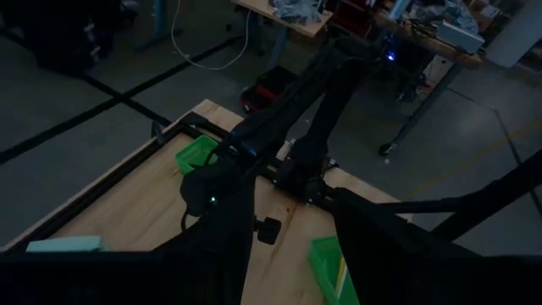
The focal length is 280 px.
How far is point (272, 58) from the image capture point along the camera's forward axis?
2.456 m

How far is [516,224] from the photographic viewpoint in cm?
235.5

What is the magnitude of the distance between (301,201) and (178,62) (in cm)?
227.4

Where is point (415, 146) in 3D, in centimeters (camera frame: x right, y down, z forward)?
(143.2, -8.9, 273.9)

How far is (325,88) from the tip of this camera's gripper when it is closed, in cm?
36.8

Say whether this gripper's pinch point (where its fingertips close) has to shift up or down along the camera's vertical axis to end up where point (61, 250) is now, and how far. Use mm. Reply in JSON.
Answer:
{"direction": "down", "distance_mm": 142}

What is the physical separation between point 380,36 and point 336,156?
97.6 cm

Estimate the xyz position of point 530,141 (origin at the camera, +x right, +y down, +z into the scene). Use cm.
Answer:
(331.0, -17.9, 348.2)

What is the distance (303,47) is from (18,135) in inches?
117.65

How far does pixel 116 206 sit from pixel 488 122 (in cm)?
458.2

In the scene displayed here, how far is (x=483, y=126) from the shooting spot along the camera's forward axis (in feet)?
11.754

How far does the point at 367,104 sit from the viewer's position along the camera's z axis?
3.054m

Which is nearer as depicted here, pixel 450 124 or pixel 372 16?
pixel 372 16

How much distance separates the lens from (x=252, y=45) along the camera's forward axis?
3.165 meters

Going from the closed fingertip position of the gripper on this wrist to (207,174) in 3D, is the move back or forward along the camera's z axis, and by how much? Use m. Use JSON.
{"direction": "forward", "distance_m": 0.281}

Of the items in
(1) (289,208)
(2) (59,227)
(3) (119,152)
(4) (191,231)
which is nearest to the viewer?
(4) (191,231)

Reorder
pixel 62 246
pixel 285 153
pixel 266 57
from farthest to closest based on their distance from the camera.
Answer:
pixel 266 57, pixel 285 153, pixel 62 246

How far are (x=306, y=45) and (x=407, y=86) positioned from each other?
4.467 feet

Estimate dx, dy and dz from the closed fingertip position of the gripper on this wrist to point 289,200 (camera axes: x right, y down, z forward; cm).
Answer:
(3.4, 10.2, 62.7)

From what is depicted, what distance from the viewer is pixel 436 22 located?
2.010 m

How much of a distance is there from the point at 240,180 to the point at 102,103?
1.921m

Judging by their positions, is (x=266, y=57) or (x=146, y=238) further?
(x=266, y=57)

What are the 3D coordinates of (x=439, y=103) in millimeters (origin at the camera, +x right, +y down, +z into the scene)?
(2245, -692, 3672)

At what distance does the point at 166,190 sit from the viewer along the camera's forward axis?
0.649 meters

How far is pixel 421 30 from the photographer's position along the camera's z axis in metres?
1.954

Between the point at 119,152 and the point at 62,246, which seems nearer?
the point at 62,246

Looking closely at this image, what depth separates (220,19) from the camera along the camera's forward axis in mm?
3490
